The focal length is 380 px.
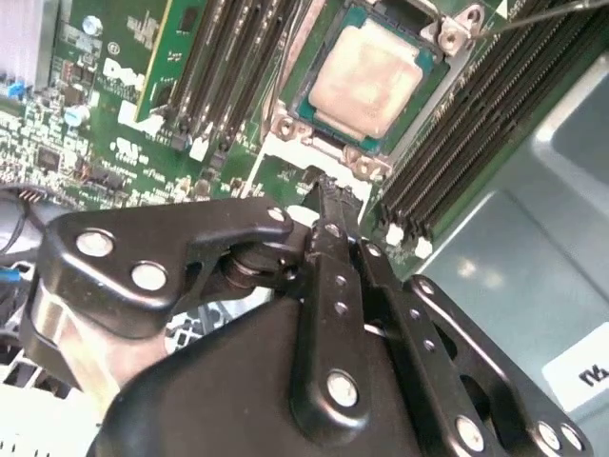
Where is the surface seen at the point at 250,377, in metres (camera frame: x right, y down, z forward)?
(-0.009, 0.025, 0.063)

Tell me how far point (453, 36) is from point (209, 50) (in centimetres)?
10.9

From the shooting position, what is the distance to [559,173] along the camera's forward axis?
0.17 metres

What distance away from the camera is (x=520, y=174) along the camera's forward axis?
0.19m

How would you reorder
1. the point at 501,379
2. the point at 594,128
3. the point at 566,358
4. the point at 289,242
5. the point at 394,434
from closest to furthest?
the point at 394,434 < the point at 501,379 < the point at 289,242 < the point at 566,358 < the point at 594,128

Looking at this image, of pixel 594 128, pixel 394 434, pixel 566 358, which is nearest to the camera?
pixel 394 434

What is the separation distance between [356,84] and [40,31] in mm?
140

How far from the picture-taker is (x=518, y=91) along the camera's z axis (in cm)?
18.2

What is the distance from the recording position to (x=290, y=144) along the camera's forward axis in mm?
191

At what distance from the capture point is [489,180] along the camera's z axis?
0.688 ft

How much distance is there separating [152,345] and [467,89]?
0.18 metres

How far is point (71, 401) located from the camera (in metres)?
0.21

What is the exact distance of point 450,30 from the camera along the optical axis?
163mm

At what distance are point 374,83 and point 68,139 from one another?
0.16 meters

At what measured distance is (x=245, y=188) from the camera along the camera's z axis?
0.21 m

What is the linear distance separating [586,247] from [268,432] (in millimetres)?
149

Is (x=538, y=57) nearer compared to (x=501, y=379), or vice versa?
(x=501, y=379)

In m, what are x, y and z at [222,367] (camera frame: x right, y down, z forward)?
(-0.013, 0.023, 0.062)

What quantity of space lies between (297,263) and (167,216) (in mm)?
41

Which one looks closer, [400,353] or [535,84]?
[400,353]

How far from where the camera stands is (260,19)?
0.541 ft

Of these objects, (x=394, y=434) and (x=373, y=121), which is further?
(x=373, y=121)

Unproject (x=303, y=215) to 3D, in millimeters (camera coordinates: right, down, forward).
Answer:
(0, -4, 143)
